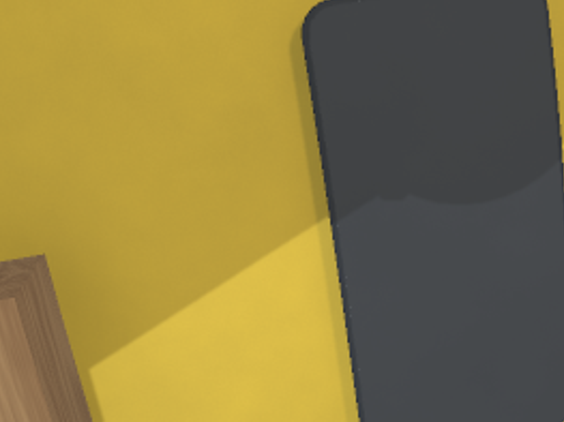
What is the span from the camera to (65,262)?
0.278 meters

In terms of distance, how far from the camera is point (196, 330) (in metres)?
0.286

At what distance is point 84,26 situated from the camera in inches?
10.14

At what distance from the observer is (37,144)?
0.267 metres

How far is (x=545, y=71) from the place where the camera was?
25.8 cm

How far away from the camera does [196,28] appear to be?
259 mm

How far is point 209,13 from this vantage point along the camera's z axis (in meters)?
0.258

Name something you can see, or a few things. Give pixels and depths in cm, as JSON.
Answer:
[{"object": "phone", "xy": [447, 211], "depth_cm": 26.9}, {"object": "block", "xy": [13, 378], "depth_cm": 24.6}]
